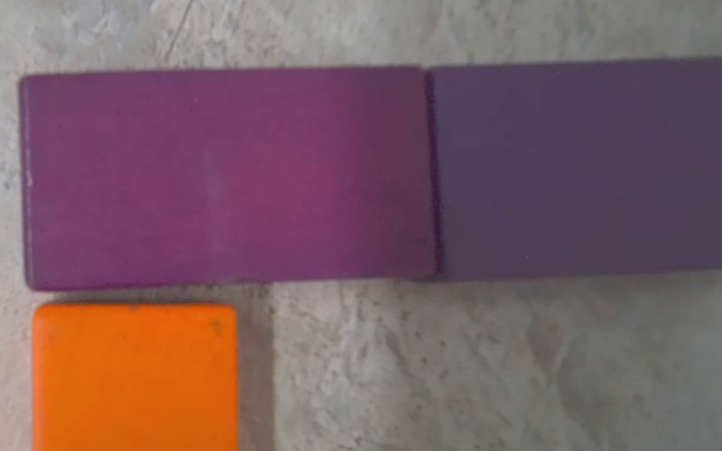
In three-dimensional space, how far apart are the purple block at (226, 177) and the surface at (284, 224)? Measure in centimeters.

1.1

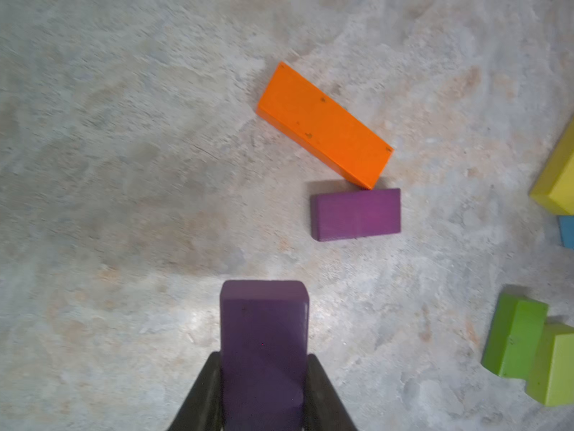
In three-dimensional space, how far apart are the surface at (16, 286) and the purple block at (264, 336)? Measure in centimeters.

16.5

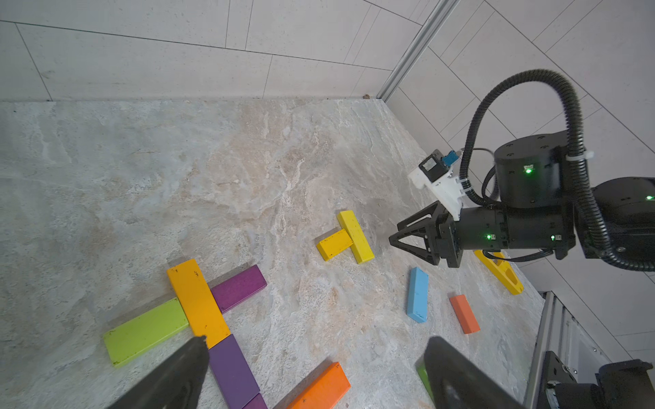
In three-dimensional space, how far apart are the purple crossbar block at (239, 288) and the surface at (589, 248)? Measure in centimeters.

36.6

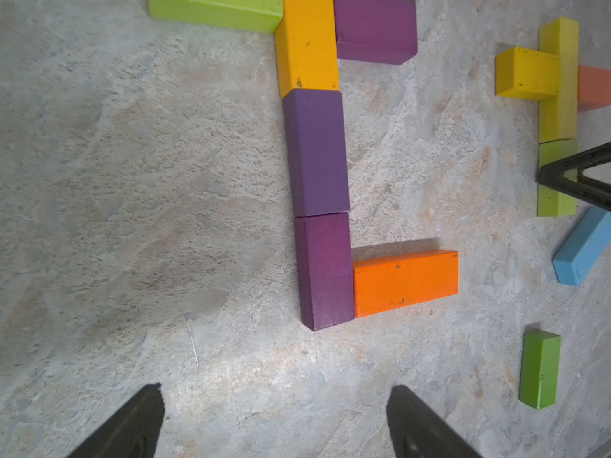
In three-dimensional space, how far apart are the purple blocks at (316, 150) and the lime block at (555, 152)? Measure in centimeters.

23.1

